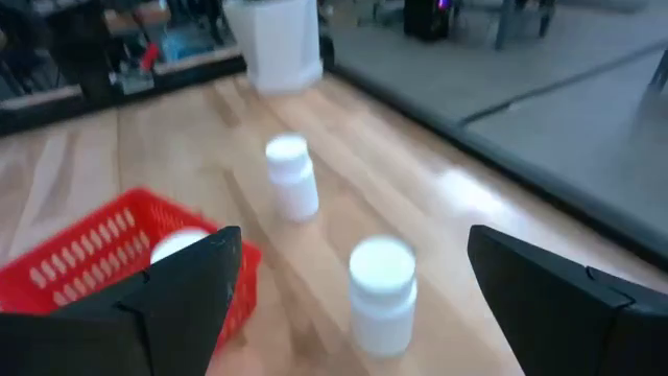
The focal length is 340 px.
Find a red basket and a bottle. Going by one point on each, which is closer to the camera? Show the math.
Red basket: at (98, 252), depth ~ 26.9 cm
Bottle: at (383, 283), depth ~ 17.4 cm
Depths: 17.4 < 26.9
Closer to the camera: bottle
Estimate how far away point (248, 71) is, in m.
0.573
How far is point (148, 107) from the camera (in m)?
0.571
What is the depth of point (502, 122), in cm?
207.2
